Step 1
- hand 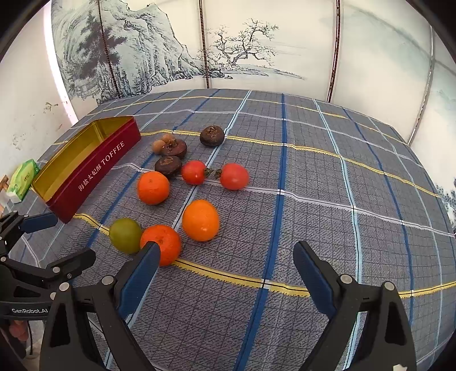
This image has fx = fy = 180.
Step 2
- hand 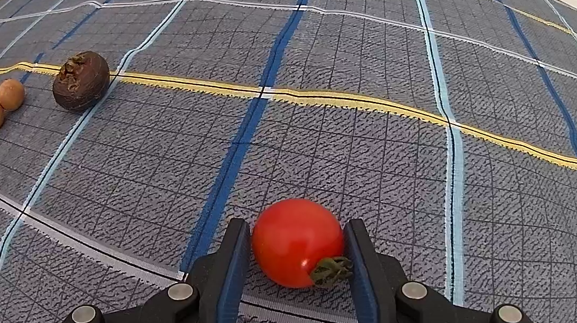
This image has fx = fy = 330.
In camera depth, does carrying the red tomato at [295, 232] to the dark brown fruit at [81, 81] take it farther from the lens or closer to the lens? farther
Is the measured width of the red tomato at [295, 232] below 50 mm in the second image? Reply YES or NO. YES
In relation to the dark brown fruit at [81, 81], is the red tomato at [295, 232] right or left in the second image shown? right
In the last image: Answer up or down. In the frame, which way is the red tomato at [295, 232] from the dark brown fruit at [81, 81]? down
